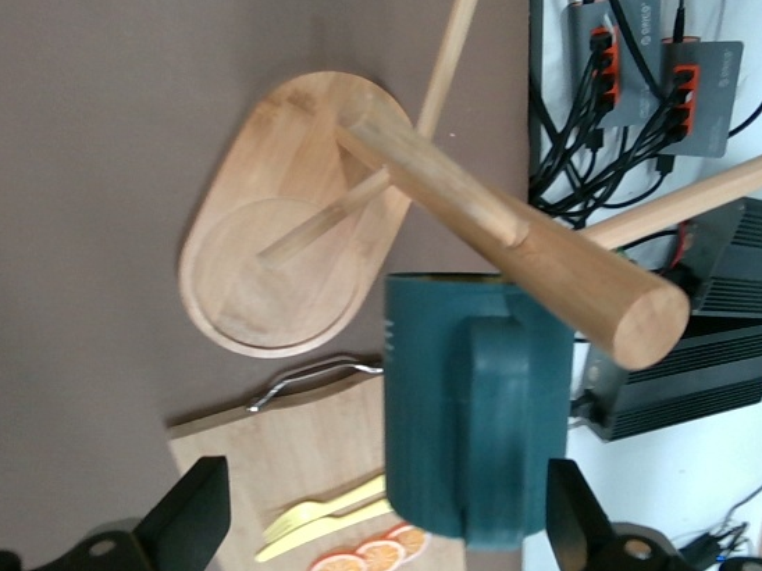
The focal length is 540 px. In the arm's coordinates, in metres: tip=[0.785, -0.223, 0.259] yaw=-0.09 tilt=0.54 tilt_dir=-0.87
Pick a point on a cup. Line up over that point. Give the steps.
Cup: pixel (477, 360)
Where the gripper would land: (262, 230)
Error right in the picture ≈ 0.035 m
Error up in the picture ≈ 0.031 m (measured in the arm's xy plane; from this camera angle, the point appears below the landing spot)
Picture right, in the arm's axes = (cos(yaw), sin(yaw)) = (cos(-0.09), sin(-0.09)) = (0.996, -0.090)
Picture up, in the arm's axes = (-sin(yaw), cos(yaw)) = (0.090, 0.996)
Move = error right × picture right + error up × picture up = 0.035 × (0.996, -0.090) + 0.031 × (0.090, 0.996) = (0.038, 0.028) m
Target = tip + move = (0.785, -0.223) + (0.038, 0.028) = (0.823, -0.195) m
Length of the move = √(0.038² + 0.028²) = 0.047 m
Lined up already (within 0.02 m)? 0.047 ≥ 0.02, so no
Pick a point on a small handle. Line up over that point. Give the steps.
Small handle: pixel (495, 409)
Where the gripper would land: (262, 230)
Error right in the picture ≈ 0.039 m
Error up in the picture ≈ 0.017 m (measured in the arm's xy plane; from this camera angle, the point appears below the landing spot)
Picture right, in the arm's axes = (cos(yaw), sin(yaw)) = (cos(-0.09), sin(-0.09)) = (0.996, -0.090)
Picture up, in the arm's axes = (-sin(yaw), cos(yaw)) = (0.090, 0.996)
Move = error right × picture right + error up × picture up = 0.039 × (0.996, -0.090) + 0.017 × (0.090, 0.996) = (0.040, 0.013) m
Target = tip + move = (0.785, -0.223) + (0.040, 0.013) = (0.825, -0.210) m
Length of the move = √(0.040² + 0.013²) = 0.042 m
Lined up already (within 0.02 m)? 0.042 ≥ 0.02, so no
